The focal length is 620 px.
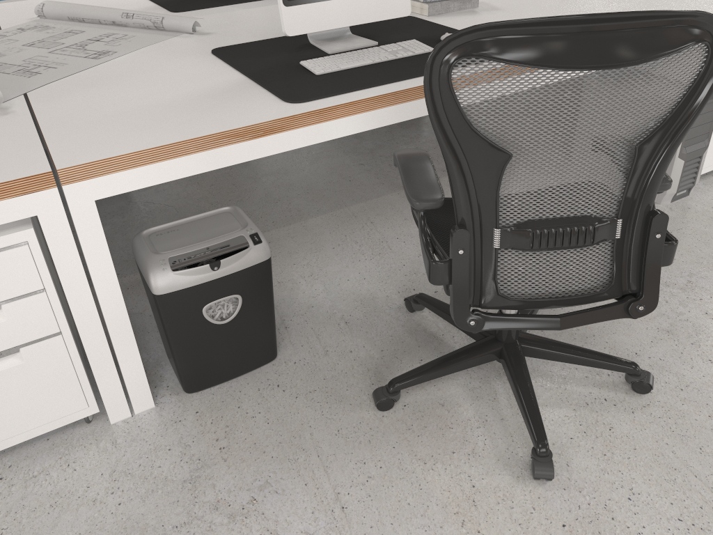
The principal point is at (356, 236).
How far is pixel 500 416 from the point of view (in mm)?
1705

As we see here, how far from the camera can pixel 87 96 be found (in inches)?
70.1

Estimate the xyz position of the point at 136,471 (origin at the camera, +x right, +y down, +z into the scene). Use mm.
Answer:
(-570, 607, 1594)

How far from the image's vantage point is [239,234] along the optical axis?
1.69 meters

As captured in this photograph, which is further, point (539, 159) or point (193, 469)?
point (193, 469)

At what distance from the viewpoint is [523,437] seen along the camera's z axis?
164 centimetres

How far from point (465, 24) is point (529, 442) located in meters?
1.54

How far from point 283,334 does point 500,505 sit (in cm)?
87

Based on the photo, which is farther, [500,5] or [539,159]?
[500,5]

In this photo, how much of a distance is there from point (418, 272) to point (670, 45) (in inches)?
52.2

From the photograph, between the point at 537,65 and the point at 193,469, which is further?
the point at 193,469

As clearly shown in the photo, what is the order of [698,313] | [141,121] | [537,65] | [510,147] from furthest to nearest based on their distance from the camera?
[698,313], [141,121], [510,147], [537,65]

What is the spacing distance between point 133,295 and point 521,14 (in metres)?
1.86

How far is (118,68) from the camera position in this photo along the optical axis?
6.61ft

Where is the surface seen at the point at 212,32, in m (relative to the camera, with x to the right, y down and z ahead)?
(-0.56, -0.79, 2.40)

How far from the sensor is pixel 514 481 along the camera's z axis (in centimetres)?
153

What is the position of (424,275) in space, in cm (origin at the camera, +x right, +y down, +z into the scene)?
(25, 15, 229)

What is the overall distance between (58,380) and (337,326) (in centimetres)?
85

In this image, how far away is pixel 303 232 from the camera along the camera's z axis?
2.58 m

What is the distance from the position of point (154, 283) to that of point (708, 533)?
1436 millimetres

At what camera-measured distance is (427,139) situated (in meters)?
3.37

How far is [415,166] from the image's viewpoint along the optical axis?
1.50 metres

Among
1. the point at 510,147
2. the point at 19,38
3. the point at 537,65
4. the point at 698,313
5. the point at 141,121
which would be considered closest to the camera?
the point at 537,65
